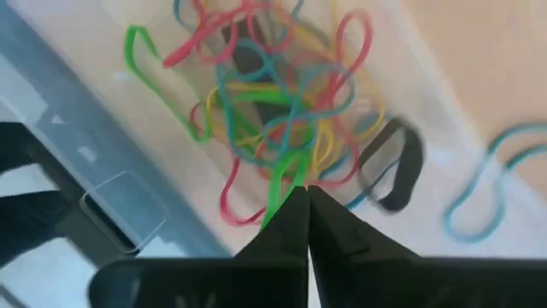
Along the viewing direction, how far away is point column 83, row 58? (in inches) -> 6.7 in.
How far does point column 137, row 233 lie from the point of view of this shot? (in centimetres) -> 16.3 cm.
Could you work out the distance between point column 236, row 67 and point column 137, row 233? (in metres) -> 0.114 m.
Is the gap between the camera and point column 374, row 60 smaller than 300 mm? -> Yes.
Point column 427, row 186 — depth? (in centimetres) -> 18.1 cm.
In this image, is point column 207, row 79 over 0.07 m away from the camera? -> Yes.
